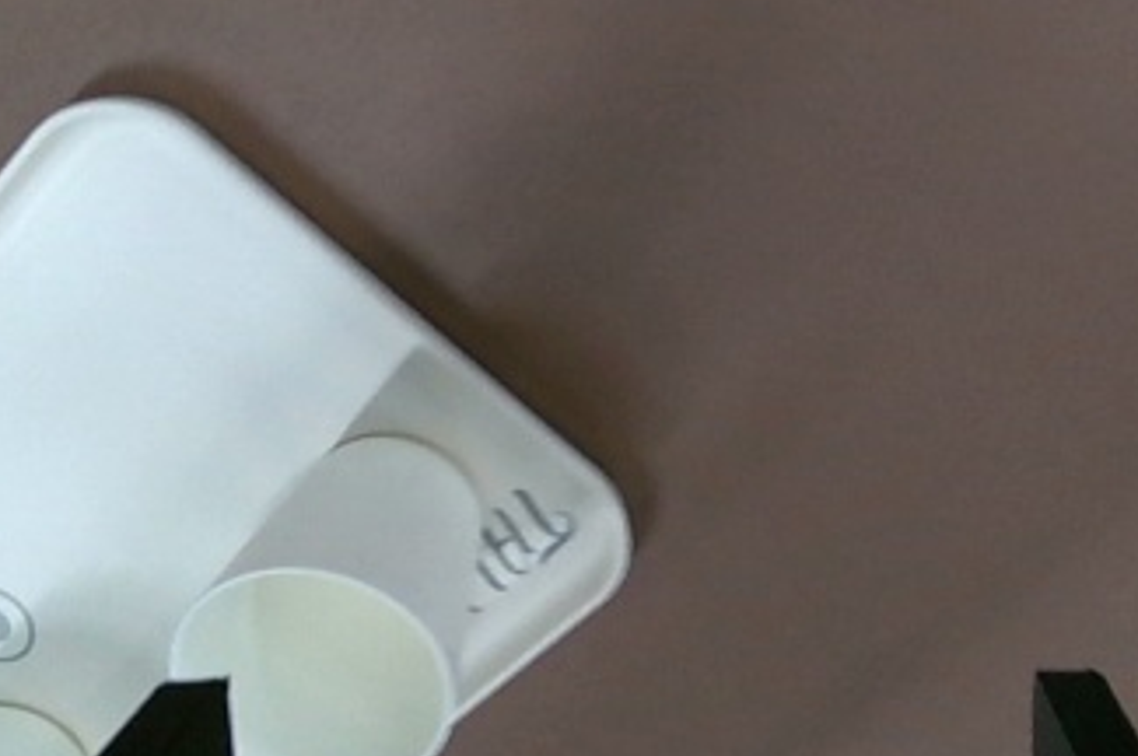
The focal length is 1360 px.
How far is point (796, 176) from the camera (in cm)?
38.4
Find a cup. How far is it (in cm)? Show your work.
Pixel: (330, 624)
Edge pixels: (253, 539), (455, 707)
Size in pixels = √((455 − 253)² + (707 − 539)²) = 263 px
Actual size ≈ 7.1 cm
Depth = focal length × actual size ÷ size in pixels = 1360 × 7.1 ÷ 263 = 36.7 cm
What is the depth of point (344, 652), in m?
0.367
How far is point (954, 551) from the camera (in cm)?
42.8
